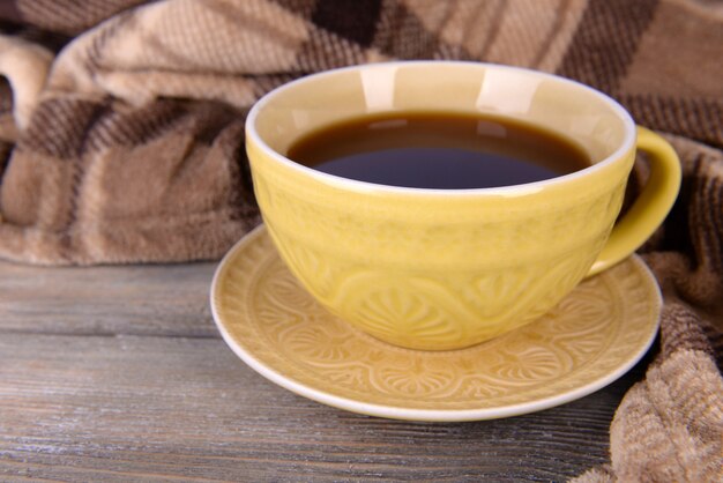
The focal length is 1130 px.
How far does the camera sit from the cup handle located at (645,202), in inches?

15.6 in

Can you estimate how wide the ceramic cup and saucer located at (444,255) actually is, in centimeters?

13.9 cm

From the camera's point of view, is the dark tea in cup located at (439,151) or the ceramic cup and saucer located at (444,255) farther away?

The dark tea in cup

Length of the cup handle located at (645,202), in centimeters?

5.1 cm

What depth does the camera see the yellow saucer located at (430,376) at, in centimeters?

35.5 cm

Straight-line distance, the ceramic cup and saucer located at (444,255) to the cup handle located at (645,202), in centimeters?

10.1 cm

